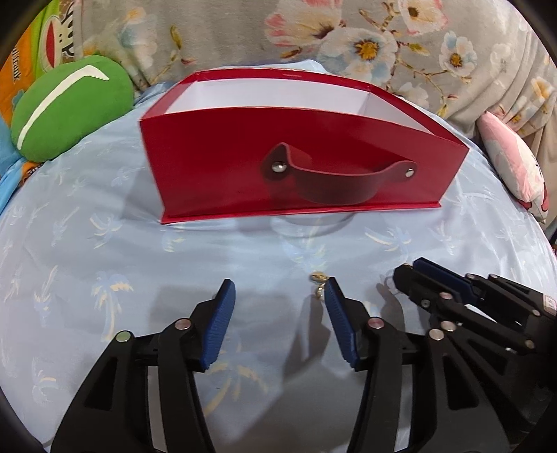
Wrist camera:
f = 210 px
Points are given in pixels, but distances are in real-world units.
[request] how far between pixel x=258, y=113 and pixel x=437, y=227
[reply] 21.8 centimetres
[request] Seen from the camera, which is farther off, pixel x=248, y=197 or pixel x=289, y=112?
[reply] pixel x=248, y=197
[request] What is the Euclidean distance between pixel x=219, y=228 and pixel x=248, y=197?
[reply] 3.3 centimetres
